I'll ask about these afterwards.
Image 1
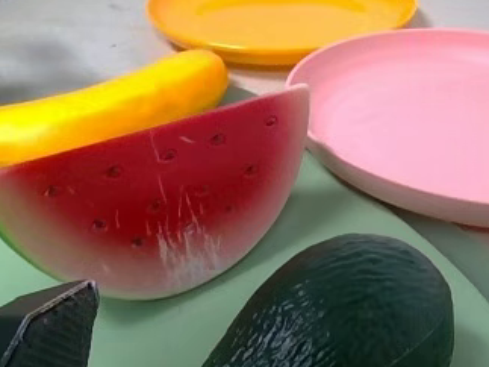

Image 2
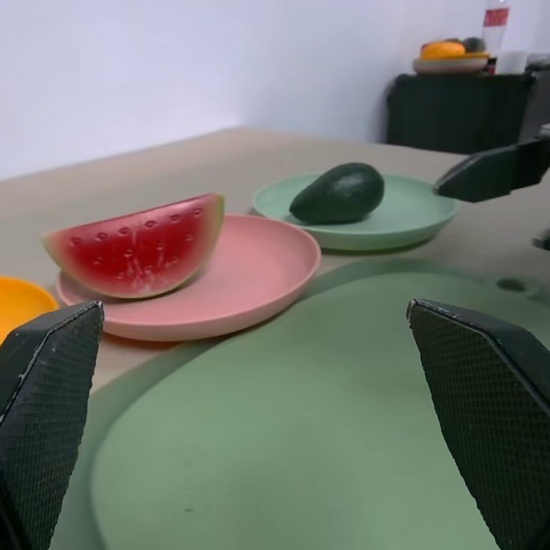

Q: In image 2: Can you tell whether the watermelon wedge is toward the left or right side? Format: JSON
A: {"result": "left"}
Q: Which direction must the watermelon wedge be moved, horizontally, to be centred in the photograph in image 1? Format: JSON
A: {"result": "right"}
